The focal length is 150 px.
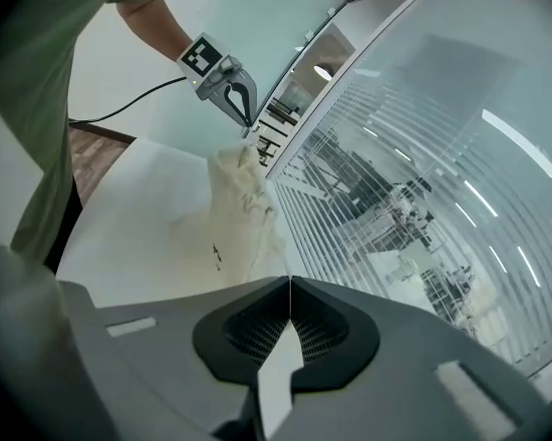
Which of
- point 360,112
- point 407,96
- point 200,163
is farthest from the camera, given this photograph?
point 200,163

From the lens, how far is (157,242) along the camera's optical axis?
0.932 feet

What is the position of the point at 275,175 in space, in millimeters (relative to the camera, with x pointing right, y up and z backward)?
(-5, 230, -761)

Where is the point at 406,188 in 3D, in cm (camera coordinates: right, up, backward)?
(31.1, 6.9, -27.9)

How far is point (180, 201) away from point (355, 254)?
1.607ft

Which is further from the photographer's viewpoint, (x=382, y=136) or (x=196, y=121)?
(x=196, y=121)

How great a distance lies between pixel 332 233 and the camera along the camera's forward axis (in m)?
0.442

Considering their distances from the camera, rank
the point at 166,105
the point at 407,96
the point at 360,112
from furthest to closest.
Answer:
the point at 166,105, the point at 360,112, the point at 407,96

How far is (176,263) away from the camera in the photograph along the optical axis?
0.923ft

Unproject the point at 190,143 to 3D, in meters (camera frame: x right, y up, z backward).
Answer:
(-0.883, 0.746, -1.326)

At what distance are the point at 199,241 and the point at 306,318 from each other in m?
0.322

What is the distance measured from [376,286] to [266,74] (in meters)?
1.606

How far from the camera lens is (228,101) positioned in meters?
0.251

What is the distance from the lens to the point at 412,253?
0.254 m

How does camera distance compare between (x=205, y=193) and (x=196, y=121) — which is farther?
(x=196, y=121)

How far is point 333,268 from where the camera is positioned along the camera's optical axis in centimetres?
41.5

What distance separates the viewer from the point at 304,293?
0.094 metres

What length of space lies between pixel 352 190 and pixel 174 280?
491mm

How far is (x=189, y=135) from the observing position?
1256 mm

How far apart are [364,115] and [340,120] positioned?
0.333ft

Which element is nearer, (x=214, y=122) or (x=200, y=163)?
(x=200, y=163)

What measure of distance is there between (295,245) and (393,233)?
0.996 ft

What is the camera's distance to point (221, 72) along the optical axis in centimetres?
19.0
